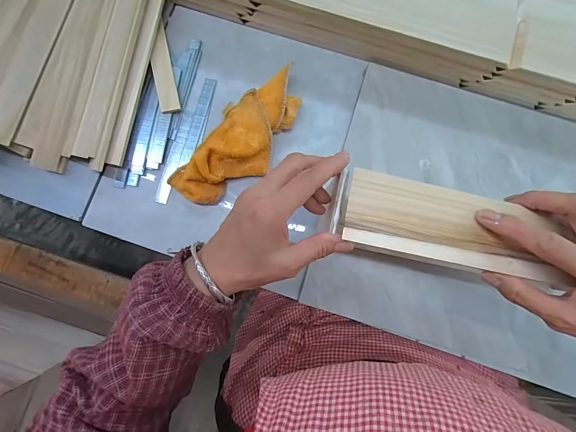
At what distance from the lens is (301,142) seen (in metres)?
0.357

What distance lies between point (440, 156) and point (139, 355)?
0.361m

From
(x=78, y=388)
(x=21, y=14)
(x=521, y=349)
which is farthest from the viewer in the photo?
(x=521, y=349)

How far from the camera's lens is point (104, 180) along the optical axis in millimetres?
340

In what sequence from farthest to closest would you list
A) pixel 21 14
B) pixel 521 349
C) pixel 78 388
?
1. pixel 521 349
2. pixel 21 14
3. pixel 78 388

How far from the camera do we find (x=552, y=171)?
361 mm

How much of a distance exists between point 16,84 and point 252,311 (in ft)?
1.222

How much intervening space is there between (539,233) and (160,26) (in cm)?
42.5

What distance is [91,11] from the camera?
31.6 centimetres

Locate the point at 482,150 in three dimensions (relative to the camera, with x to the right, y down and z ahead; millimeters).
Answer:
(234, -80, 355)

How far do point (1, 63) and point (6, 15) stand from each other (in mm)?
48

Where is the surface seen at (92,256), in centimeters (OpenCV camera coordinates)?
(-68.4, 14.3, 102.9)

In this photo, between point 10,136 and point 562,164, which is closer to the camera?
point 10,136

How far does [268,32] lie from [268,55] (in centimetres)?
2.9

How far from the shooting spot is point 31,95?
12.02 inches

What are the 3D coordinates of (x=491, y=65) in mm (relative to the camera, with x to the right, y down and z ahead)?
(225, -166, 325)

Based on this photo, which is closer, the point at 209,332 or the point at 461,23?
the point at 209,332

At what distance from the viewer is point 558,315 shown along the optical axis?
0.697 ft

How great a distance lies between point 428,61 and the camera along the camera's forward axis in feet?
1.117

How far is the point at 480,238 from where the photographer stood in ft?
0.763

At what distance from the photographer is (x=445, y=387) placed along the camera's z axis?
195 millimetres

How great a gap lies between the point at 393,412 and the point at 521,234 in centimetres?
15.3

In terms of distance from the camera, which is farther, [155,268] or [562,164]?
[562,164]
